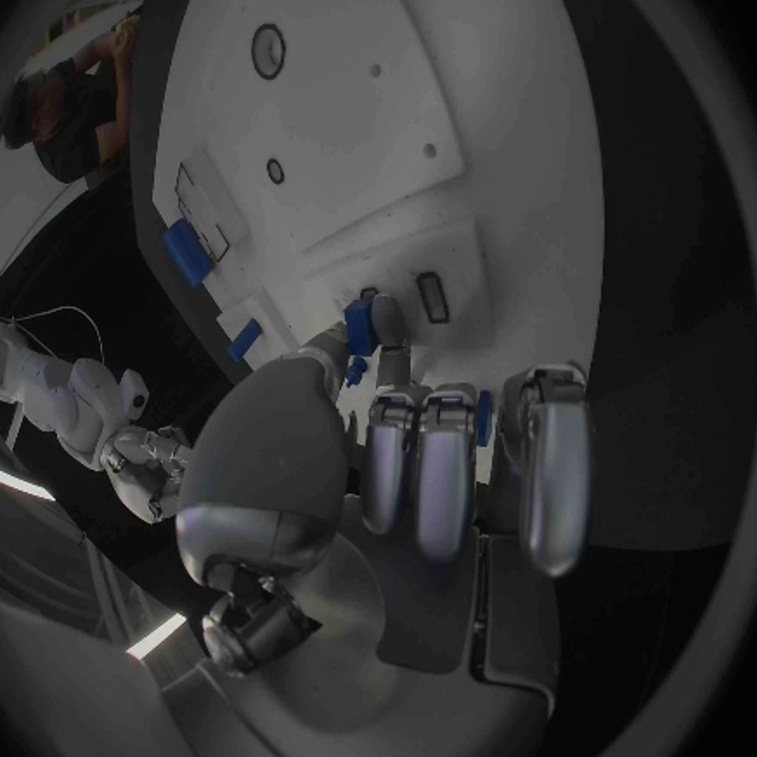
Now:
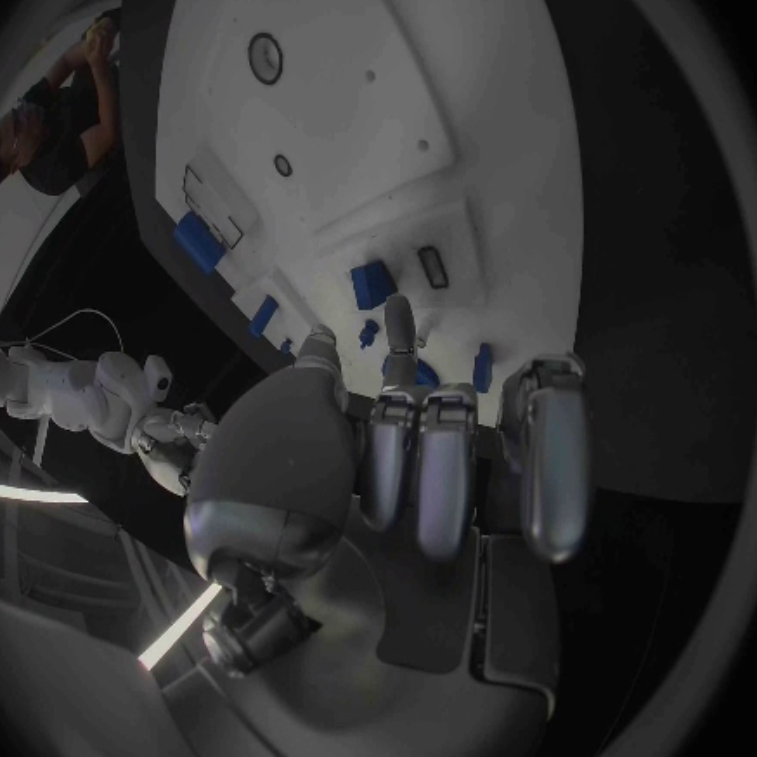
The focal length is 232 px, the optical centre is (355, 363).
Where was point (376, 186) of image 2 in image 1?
[374, 198]
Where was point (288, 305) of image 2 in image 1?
[272, 332]
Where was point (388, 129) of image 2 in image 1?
[392, 130]
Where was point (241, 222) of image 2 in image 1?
[229, 233]
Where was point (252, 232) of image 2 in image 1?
[240, 247]
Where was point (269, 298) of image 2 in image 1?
[253, 322]
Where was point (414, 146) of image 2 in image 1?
[420, 151]
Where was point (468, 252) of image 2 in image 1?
[474, 280]
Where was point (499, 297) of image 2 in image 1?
[504, 336]
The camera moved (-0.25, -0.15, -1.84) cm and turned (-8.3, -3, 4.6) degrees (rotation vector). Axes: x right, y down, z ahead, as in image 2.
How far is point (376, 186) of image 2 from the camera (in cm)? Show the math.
In image 1: (374, 198)
Lens distortion: too large to triangulate
Depth by eye ≈ 9.7 cm
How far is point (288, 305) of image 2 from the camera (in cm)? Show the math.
In image 1: (272, 332)
Lens distortion: too large to triangulate
Depth by eye ≈ 23.8 cm
